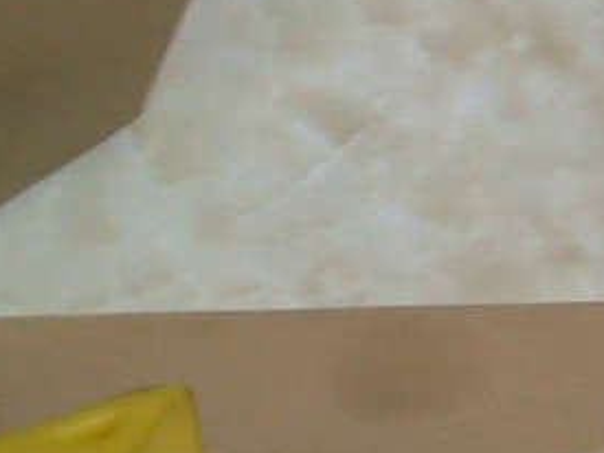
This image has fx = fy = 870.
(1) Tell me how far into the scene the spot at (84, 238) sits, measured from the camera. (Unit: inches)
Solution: 14.3 in
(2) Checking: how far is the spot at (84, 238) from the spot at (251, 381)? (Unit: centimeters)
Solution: 18.9 cm
